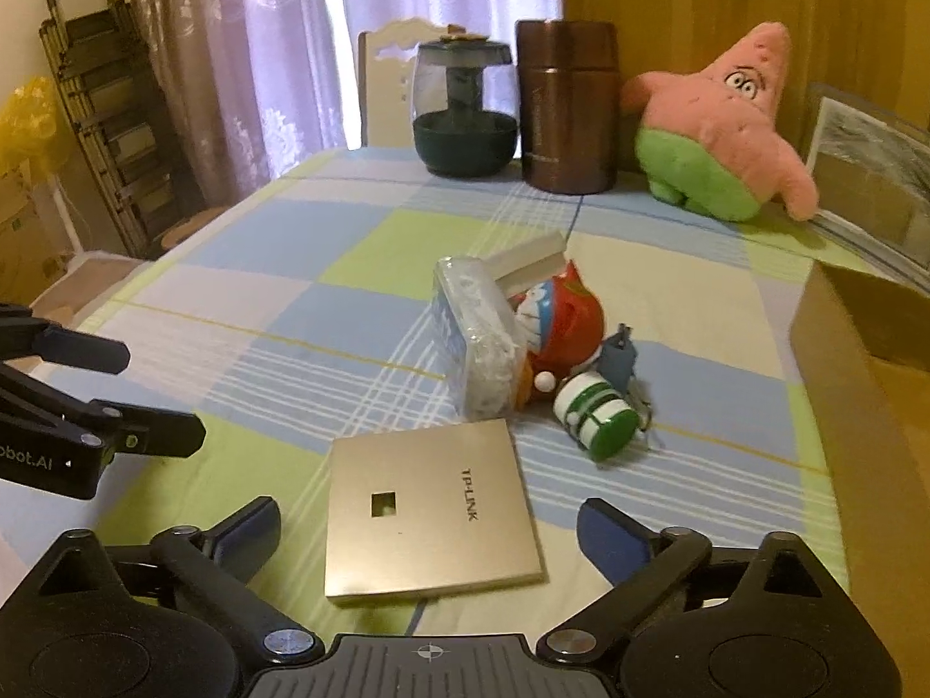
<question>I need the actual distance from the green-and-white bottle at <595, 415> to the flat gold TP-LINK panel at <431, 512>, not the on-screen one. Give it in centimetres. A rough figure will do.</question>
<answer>9cm</answer>
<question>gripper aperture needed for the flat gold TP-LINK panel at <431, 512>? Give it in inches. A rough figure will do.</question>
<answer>3in</answer>
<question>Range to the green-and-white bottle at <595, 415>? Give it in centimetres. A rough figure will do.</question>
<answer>21cm</answer>
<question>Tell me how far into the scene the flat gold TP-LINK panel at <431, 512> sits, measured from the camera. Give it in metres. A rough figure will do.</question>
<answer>0.20m</answer>
